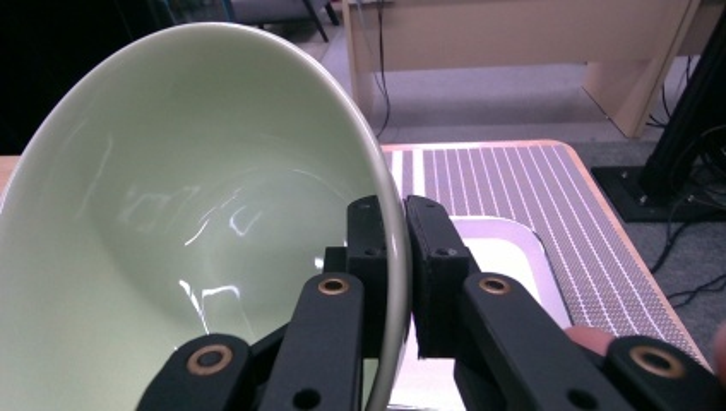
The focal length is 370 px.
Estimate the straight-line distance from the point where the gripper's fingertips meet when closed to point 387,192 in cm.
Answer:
3.3

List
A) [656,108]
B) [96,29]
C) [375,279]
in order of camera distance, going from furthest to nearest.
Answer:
[656,108] > [96,29] > [375,279]

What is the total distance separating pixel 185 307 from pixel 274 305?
1.65 inches

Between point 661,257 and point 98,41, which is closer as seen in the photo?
point 661,257

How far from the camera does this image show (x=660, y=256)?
1052 millimetres

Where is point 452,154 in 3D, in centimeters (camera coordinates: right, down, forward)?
(10.1, -5.7, 41.1)

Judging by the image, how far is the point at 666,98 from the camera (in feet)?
5.392

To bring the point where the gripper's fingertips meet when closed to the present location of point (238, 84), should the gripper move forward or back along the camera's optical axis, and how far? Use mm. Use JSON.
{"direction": "forward", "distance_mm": 24}

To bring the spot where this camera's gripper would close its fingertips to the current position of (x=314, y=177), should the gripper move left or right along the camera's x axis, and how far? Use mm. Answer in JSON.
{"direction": "left", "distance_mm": 30}

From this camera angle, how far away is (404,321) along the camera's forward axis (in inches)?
2.99

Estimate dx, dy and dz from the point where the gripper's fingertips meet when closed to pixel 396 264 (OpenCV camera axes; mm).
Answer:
(-2, 4, -35)

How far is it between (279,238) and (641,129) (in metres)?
1.860

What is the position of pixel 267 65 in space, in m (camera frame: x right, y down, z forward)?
(-0.029, -0.044, 0.116)

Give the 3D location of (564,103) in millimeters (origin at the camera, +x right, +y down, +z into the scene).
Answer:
(1017, -517, 1851)

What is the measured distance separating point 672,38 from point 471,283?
176.4cm

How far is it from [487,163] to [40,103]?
1.342 metres

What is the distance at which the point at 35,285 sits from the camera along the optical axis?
132mm

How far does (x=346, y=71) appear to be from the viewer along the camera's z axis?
2512 millimetres

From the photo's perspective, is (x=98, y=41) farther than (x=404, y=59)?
No

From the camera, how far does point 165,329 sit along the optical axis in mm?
166

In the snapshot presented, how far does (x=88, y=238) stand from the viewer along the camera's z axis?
0.157 meters

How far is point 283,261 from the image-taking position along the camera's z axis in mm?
171

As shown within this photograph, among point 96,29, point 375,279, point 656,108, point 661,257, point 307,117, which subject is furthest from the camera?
point 656,108

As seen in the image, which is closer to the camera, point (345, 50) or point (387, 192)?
point (387, 192)

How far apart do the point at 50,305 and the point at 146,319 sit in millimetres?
37

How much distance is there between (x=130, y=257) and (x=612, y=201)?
1.413 meters

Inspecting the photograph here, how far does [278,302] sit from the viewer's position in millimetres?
169
